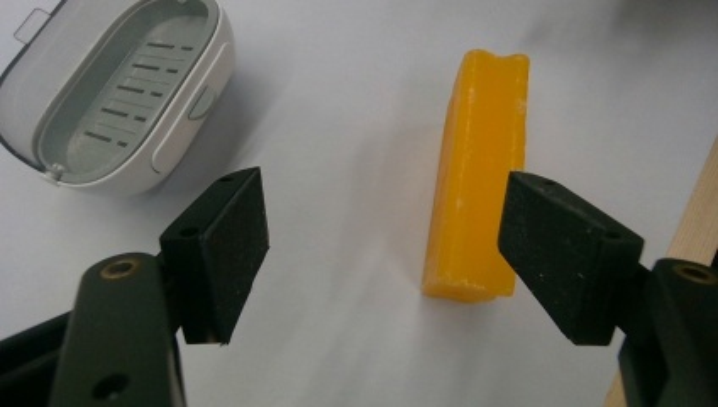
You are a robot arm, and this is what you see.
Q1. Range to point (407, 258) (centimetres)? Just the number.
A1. 20.6

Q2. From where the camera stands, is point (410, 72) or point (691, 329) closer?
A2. point (691, 329)

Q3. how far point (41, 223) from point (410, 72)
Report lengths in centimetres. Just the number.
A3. 24.9

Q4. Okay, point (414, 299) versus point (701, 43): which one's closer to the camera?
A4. point (414, 299)

